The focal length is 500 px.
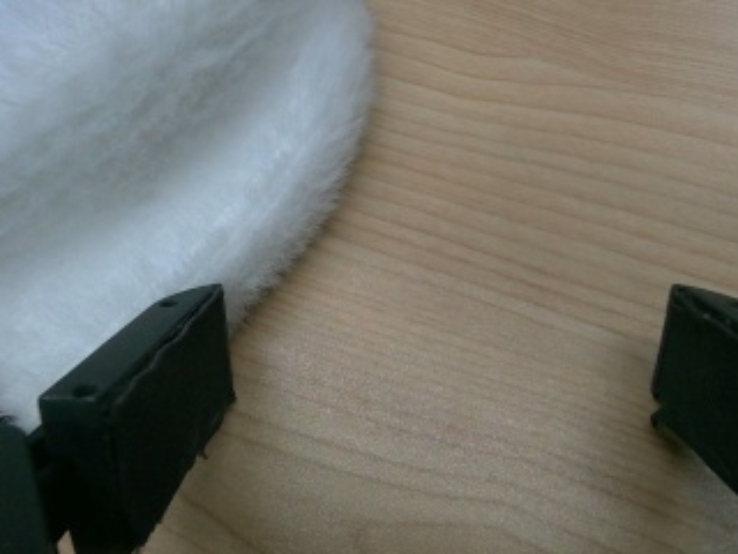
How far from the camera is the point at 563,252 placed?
11.1 centimetres

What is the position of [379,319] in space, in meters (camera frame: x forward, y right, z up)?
(0.105, 0.002, -0.009)

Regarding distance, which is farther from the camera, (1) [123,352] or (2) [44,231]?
(2) [44,231]

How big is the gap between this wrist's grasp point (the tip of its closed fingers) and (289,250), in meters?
0.037

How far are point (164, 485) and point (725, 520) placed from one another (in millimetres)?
93

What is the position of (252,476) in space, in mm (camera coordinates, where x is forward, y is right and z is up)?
(93, -21, -37)

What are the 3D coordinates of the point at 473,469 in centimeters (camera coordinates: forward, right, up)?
(9.0, 1.9, -3.5)

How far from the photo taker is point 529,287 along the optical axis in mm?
108

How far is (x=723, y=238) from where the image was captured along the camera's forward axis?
0.110 metres

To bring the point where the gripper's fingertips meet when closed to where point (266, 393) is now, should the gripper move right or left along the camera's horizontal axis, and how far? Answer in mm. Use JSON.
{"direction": "left", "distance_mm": 35}

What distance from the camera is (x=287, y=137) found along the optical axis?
0.127 meters

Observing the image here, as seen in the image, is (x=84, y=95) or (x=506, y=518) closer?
(x=506, y=518)

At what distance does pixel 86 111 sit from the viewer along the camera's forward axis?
13.1 cm

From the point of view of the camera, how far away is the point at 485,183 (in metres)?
0.120

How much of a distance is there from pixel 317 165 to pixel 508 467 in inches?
3.14

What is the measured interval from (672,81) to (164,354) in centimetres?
14.5

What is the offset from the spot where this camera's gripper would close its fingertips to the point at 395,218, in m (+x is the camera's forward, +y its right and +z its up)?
(0.005, -0.009, 0.022)

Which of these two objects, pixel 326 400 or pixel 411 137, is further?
pixel 411 137

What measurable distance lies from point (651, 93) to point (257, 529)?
5.61 inches

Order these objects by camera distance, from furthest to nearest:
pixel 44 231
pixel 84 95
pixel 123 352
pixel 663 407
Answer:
pixel 84 95 > pixel 44 231 > pixel 663 407 > pixel 123 352

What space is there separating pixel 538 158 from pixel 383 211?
0.137 feet

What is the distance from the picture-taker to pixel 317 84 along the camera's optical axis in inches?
5.25

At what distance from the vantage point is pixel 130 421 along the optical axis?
6.3cm

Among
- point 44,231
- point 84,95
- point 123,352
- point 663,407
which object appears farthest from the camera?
point 84,95

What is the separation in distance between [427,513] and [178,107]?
4.47 inches

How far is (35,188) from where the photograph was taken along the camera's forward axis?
12.5 centimetres

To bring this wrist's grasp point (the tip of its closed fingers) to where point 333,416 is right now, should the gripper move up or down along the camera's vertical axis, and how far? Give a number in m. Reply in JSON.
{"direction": "down", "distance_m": 0.018}
